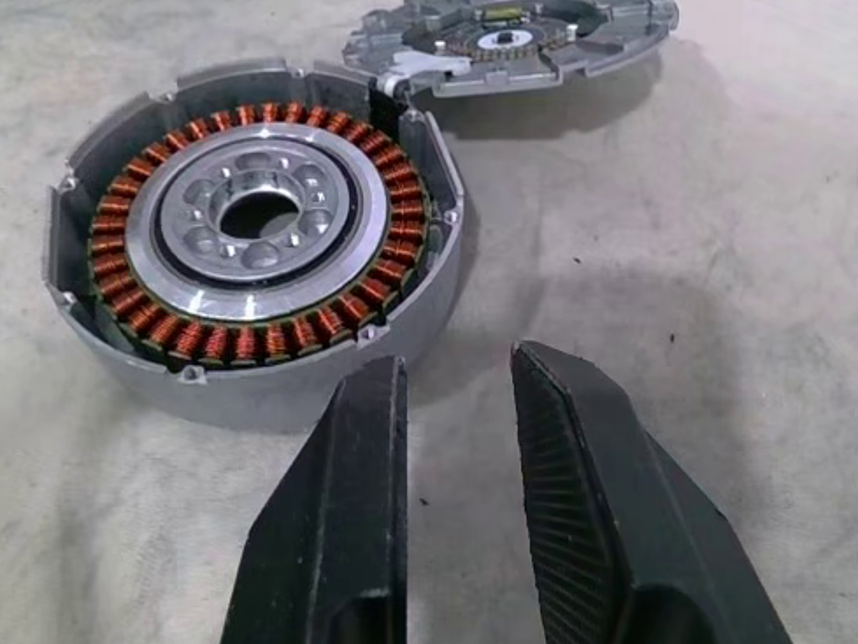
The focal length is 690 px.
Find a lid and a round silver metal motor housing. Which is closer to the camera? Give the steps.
Lid: at (513, 34), depth ≈ 19.0 cm
Round silver metal motor housing: at (207, 267), depth ≈ 14.3 cm
Depths: 14.3 < 19.0
Closer to the camera: round silver metal motor housing
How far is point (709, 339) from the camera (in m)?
0.16
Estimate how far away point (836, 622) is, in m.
0.12
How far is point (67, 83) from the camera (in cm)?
21.3
